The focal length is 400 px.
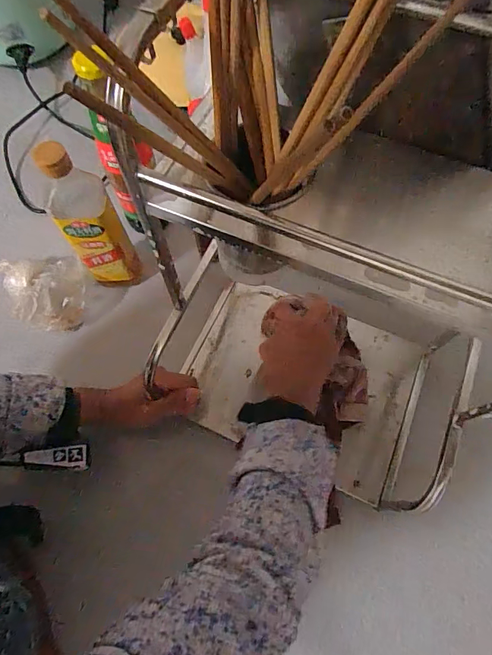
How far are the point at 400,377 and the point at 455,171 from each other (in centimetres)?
31.1

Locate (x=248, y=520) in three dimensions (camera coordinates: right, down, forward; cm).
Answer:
(0.2, 14.8, 31.6)

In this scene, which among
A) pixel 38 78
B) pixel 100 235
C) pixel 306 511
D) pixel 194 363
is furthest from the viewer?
pixel 38 78

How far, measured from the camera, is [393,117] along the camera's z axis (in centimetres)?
25.3

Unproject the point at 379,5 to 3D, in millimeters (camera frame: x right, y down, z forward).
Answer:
(66, -159, 193)

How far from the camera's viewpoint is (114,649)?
221 mm

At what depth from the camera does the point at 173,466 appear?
541 millimetres

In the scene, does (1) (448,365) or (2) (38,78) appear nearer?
(1) (448,365)

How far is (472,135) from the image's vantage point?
0.254 metres

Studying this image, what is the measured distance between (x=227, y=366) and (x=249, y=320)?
0.070 m

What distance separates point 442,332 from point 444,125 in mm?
317

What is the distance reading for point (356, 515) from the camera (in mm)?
498

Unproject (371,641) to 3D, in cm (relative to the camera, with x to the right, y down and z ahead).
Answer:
(13.6, 34.0, 44.7)

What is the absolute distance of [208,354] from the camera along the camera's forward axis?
54.6 centimetres

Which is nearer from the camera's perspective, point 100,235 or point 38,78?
point 100,235

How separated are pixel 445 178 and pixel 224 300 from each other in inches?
13.18

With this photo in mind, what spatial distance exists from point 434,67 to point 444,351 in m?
0.370

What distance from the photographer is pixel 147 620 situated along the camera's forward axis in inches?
9.42

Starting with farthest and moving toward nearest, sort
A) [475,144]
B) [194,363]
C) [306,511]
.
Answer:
[194,363], [306,511], [475,144]

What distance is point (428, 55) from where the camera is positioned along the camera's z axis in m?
0.213

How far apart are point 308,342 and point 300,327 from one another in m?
0.024

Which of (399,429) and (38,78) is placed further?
(38,78)

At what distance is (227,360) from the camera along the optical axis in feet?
1.781
